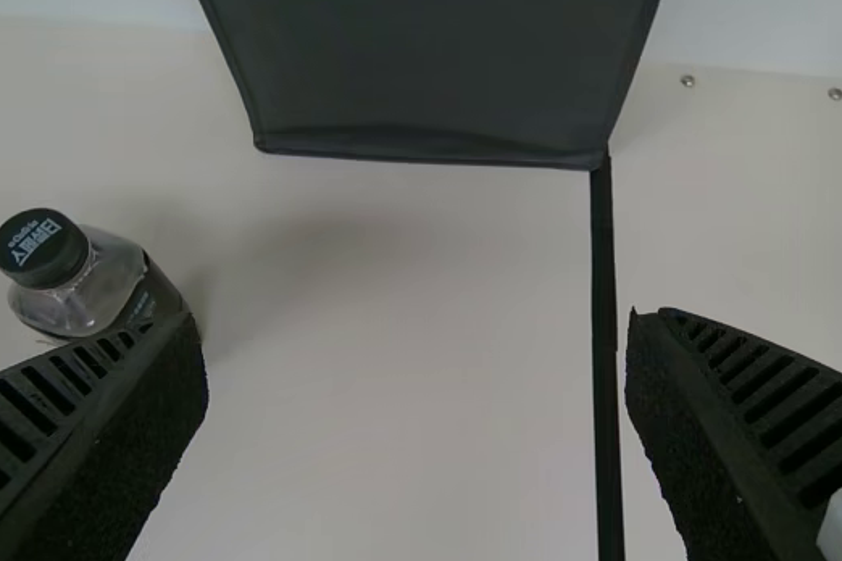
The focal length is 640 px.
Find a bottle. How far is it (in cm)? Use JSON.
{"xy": [84, 281], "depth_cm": 33.1}
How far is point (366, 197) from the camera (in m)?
0.52
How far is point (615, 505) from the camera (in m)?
0.43
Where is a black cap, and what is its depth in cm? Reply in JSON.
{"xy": [37, 249], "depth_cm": 31.2}
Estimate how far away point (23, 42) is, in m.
0.58
